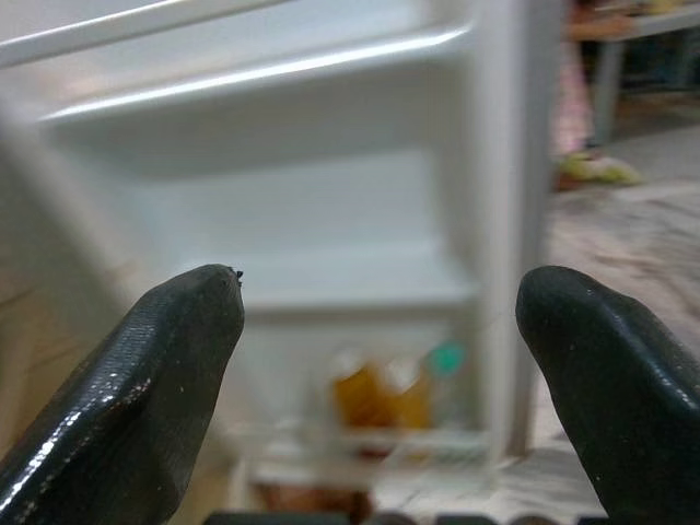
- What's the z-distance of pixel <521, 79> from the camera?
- ~12.2 inches
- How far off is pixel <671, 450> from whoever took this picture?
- ~2.4 inches
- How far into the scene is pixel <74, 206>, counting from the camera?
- ~16.5 inches
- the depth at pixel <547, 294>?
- ~3.6 inches
